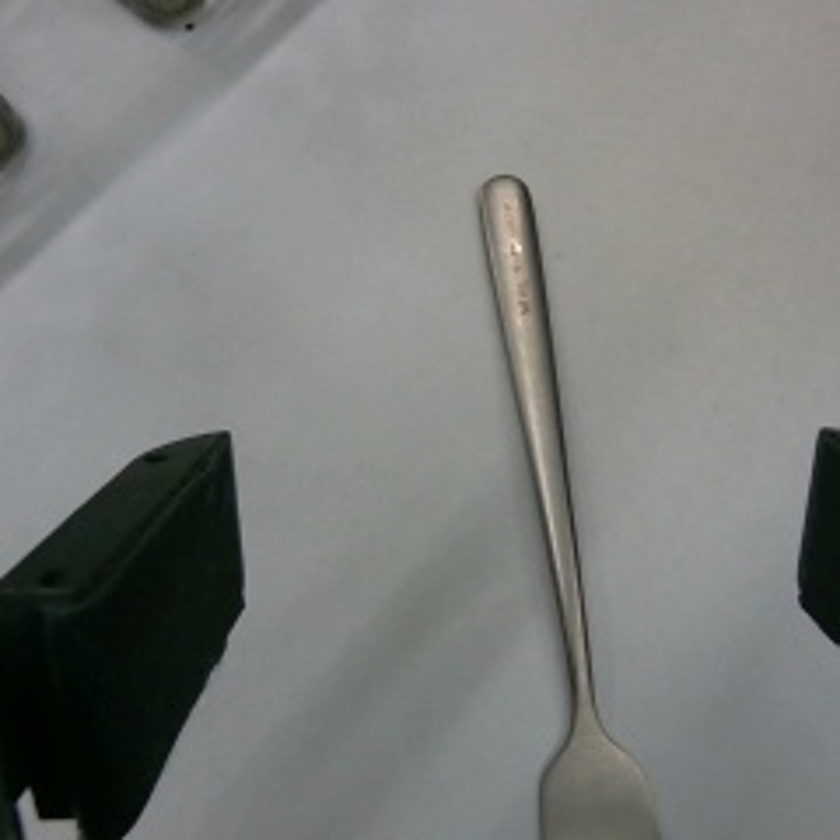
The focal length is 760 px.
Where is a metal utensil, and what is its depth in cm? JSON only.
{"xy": [593, 792], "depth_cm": 15.8}
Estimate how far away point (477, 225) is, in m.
0.19
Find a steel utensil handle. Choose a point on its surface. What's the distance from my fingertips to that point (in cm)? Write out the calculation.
Where the fingertips would meet: at (526, 470), depth ≈ 11.4 cm
Steel utensil handle: at (509, 236), depth ≈ 18.7 cm
Forward = object depth − fingertip depth = 18.7 − 11.4 = 7.3 cm
Right of the fingertips ≈ 0.2 cm
Down from the fingertips ≈ -5.3 cm
Distance = √(forward² + right² + down²) = √(7.3² + 0.2² + (-5.3)²) = 9.0 cm
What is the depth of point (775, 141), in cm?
19.7
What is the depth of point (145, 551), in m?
0.07
